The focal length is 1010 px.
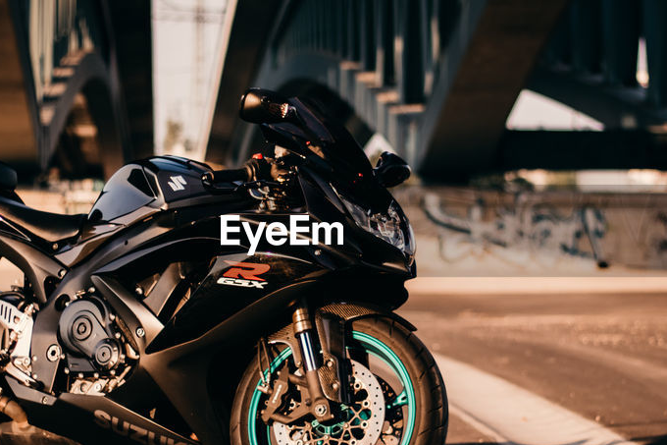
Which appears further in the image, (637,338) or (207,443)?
(637,338)

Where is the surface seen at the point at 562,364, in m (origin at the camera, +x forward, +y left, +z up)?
(8.60, -1.96, -1.22)

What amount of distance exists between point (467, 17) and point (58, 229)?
1524 centimetres

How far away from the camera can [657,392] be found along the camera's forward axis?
714cm

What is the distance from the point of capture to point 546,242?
2410 cm

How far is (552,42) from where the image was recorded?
98.9ft

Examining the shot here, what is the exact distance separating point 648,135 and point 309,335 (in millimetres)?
22290

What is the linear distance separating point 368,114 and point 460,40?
8565 millimetres

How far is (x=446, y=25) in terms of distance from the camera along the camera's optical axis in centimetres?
2198

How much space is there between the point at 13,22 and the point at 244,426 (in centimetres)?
1824

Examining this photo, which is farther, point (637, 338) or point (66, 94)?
point (66, 94)

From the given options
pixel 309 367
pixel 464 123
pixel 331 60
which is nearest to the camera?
pixel 309 367

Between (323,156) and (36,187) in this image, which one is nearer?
(323,156)

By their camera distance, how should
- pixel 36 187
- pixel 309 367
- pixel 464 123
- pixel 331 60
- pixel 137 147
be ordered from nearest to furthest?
pixel 309 367 < pixel 464 123 < pixel 36 187 < pixel 331 60 < pixel 137 147

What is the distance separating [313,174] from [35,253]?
47.5 inches

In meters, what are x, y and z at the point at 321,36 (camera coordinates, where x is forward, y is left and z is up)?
(35.95, 0.42, 6.55)

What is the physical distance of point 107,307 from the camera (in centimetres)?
380

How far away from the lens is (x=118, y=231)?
3.85 meters

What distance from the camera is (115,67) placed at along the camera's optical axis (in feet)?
175

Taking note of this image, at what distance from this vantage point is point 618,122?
27420 millimetres

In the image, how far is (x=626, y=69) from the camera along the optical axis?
25.4 metres

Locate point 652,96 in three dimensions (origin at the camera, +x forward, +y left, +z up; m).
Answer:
(23.71, -7.56, 2.97)

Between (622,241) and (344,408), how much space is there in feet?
71.8
